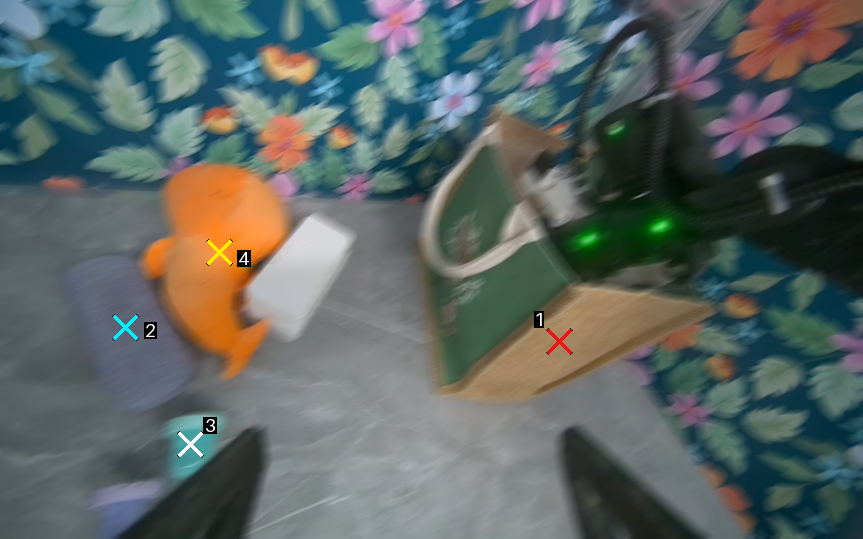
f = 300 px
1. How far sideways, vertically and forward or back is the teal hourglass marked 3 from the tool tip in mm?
left by 191 millimeters / down by 150 millimeters / forward by 103 millimeters
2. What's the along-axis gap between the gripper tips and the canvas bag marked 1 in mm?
173 millimeters
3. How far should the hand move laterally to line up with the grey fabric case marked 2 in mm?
left by 261 millimeters
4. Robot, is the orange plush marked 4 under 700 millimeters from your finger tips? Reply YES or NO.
YES
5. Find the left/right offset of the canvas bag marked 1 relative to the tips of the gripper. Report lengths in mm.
right by 141 millimeters
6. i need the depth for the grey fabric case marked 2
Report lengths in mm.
271 millimeters
